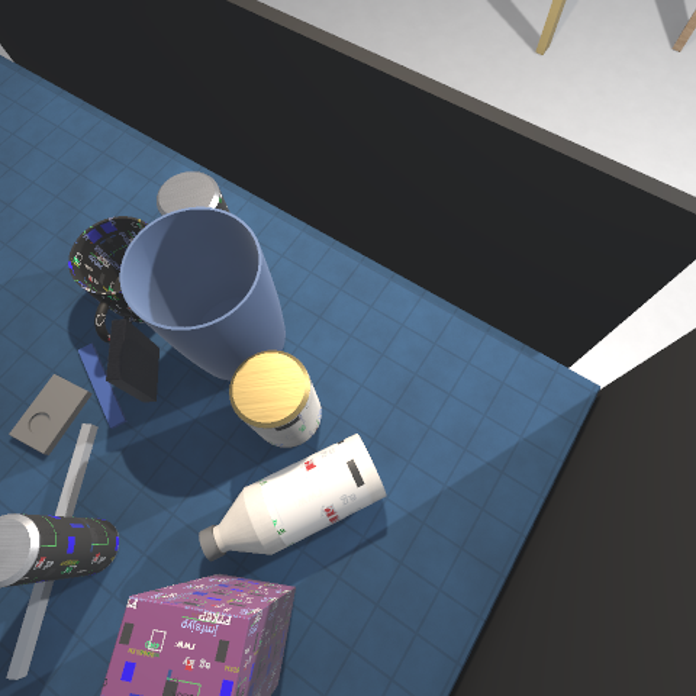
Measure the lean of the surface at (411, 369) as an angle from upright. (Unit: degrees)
90
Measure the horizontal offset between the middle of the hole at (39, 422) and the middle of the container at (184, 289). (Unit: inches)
9.2
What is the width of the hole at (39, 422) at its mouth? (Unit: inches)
0.9
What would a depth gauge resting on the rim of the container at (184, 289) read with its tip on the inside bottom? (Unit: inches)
6.4
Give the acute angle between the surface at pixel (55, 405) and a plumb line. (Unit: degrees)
89
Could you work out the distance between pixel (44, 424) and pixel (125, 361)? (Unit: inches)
5.7
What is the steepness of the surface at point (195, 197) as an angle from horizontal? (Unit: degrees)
0
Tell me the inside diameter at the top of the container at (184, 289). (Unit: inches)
4.7
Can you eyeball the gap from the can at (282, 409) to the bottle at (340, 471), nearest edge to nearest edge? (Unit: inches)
0.9
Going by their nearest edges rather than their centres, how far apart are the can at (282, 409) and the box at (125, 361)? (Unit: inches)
4.5
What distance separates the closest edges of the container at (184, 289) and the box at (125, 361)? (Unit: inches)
1.3
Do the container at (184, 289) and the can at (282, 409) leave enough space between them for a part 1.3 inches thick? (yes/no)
no
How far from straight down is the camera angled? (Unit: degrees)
21
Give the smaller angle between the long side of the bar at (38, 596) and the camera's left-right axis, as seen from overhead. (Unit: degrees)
84
